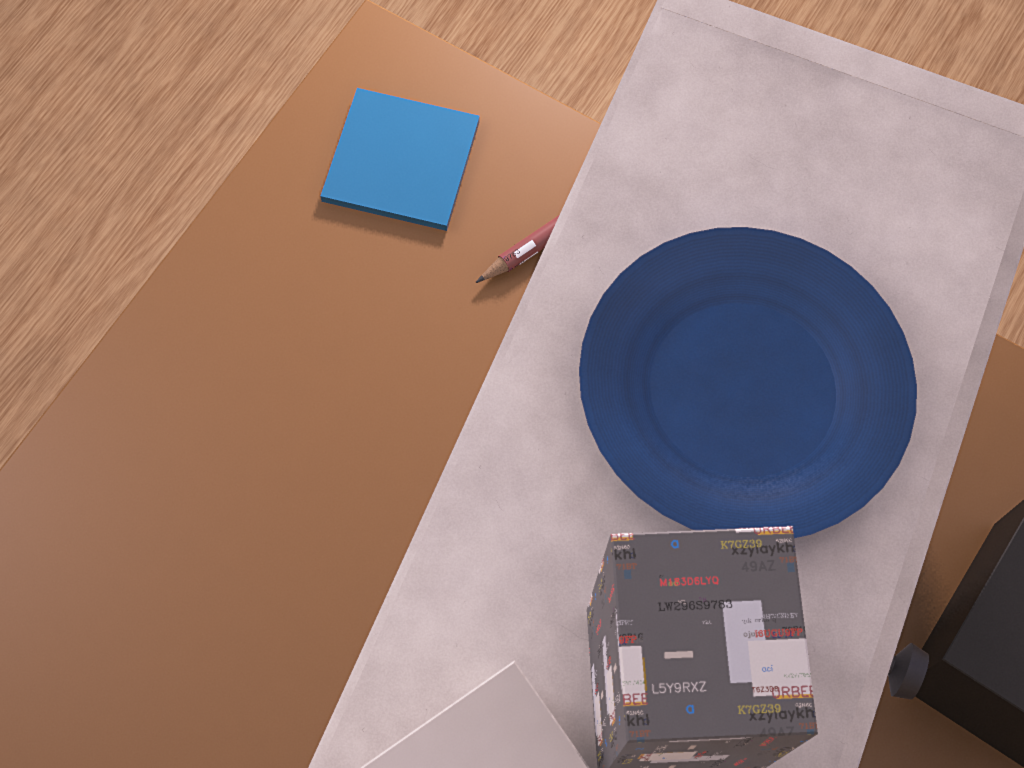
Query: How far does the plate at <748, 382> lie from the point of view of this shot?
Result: 67 cm
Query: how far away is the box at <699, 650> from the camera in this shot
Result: 50 cm
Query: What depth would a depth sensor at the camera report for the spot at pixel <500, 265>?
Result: 106 cm
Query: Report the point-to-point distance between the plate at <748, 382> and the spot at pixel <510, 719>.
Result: 19 cm
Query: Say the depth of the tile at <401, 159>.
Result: 110 cm
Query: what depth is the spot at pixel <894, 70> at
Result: 73 cm
